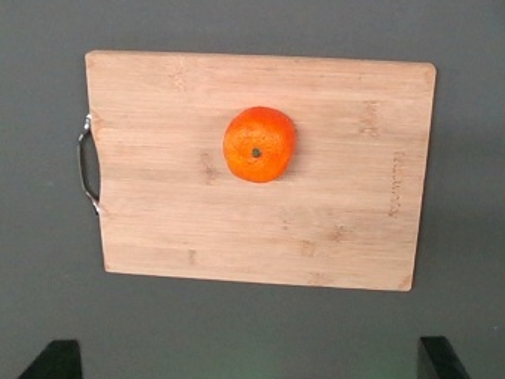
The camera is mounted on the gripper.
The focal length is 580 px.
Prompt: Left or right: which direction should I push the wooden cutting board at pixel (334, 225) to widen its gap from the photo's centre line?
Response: right

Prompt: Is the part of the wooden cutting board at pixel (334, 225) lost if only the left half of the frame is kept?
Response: yes

